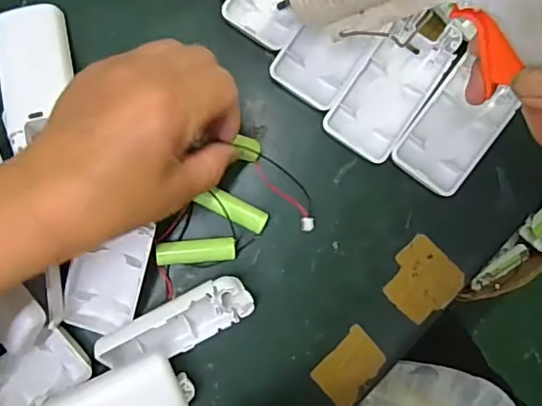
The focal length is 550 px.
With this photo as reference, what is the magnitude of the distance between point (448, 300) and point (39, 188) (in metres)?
0.254

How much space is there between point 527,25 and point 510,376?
1008 millimetres

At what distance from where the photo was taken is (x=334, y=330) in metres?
0.358

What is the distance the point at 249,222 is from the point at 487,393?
0.815 feet

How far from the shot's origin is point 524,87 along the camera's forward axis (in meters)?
0.252

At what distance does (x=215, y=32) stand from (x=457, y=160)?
17.2 centimetres

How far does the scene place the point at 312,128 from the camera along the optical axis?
1.144ft

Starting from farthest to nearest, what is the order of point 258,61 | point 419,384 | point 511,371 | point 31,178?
point 511,371
point 419,384
point 258,61
point 31,178

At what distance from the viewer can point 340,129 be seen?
0.346 m

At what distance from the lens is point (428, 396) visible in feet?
1.378

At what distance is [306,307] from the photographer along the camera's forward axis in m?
0.359

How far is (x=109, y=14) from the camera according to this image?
35.2 cm

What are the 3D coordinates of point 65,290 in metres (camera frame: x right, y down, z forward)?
(-0.128, 0.055, 0.337)

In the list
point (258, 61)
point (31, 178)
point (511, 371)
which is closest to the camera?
point (31, 178)

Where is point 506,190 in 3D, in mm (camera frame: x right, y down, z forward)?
(147, -8, 355)

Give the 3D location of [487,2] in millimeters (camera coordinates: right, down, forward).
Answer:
(96, -89, 251)

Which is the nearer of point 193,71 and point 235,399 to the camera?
point 193,71

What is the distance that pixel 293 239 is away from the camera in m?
0.358

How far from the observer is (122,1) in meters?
0.352

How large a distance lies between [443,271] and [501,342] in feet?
2.765

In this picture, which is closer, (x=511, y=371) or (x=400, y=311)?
(x=400, y=311)

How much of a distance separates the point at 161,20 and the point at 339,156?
144 millimetres

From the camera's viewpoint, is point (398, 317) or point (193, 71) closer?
point (193, 71)
